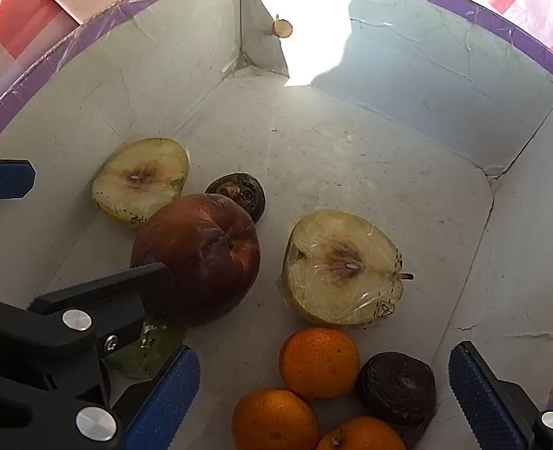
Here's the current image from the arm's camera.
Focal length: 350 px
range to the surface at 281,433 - 13.7 centimetres
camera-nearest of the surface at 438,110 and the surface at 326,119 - The surface at 438,110
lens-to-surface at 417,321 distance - 18.8 centimetres
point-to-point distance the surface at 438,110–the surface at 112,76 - 22.0 centimetres
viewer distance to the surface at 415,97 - 22.9 centimetres
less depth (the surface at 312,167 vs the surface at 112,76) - The surface at 112,76
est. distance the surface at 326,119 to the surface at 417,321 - 16.2 centimetres
